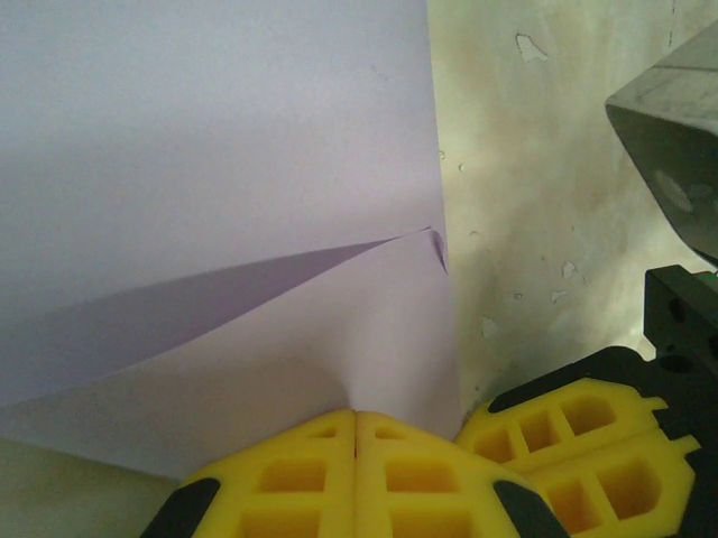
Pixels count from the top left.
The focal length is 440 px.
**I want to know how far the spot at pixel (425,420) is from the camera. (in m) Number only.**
0.110

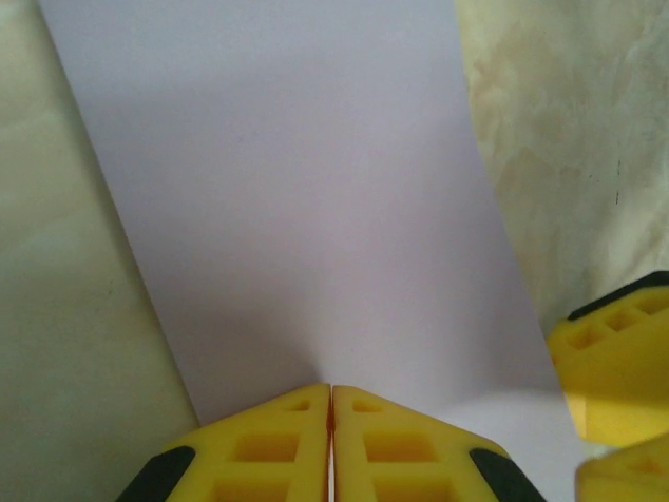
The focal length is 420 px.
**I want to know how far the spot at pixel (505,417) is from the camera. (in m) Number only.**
0.128

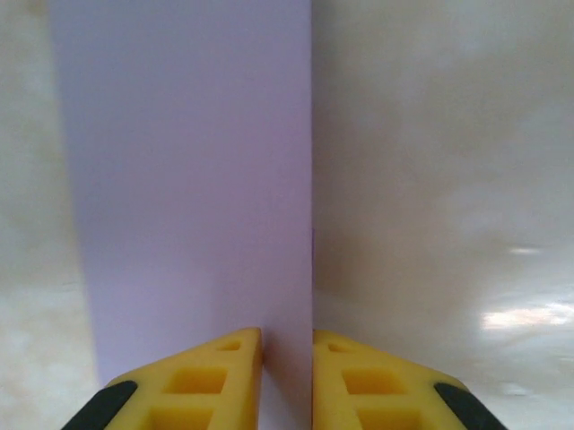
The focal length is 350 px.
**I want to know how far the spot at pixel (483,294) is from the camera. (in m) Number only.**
0.094

